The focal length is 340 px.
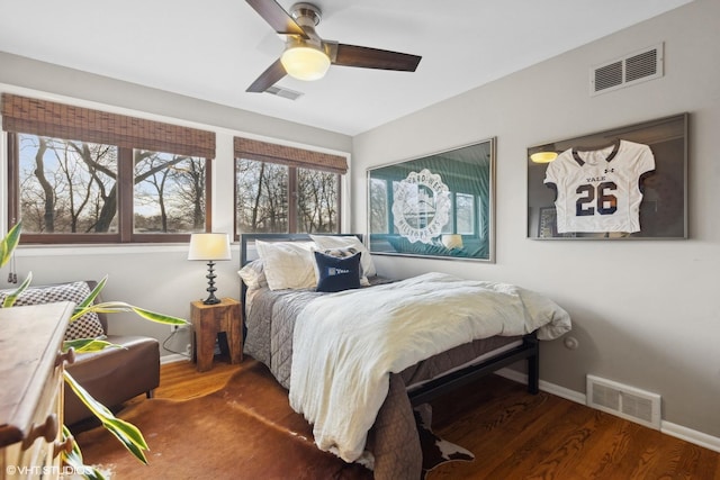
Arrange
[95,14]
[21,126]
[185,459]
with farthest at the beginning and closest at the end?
1. [21,126]
2. [95,14]
3. [185,459]

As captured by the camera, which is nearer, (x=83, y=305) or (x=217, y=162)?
(x=83, y=305)

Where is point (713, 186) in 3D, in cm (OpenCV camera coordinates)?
(190, -29, 182)

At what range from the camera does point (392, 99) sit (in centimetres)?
325

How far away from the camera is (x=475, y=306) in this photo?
1.90 m

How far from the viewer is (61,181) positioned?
8.71 ft

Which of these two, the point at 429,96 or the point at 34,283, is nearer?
the point at 34,283

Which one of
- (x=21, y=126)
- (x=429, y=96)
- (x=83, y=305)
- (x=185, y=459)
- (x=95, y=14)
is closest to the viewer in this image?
(x=83, y=305)

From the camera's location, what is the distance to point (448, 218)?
3.20m

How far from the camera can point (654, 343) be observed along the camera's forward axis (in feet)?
6.68

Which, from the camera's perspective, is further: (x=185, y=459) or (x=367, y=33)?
(x=367, y=33)

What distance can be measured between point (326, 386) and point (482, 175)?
2153mm

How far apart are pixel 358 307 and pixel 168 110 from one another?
2.57 metres

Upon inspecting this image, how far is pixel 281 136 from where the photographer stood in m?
3.75

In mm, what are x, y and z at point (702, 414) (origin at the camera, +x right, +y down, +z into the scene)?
(1888, 961, 1868)

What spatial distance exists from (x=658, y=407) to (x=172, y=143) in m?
4.03

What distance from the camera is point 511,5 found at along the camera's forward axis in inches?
76.9

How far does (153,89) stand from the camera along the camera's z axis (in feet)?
9.70

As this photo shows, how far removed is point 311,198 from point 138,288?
6.53 ft

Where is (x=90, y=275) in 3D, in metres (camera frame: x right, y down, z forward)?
(-2.12, 0.28, 2.67)

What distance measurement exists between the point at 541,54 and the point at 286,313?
261cm

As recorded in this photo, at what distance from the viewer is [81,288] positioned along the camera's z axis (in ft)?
7.64

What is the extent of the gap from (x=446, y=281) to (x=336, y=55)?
5.55ft
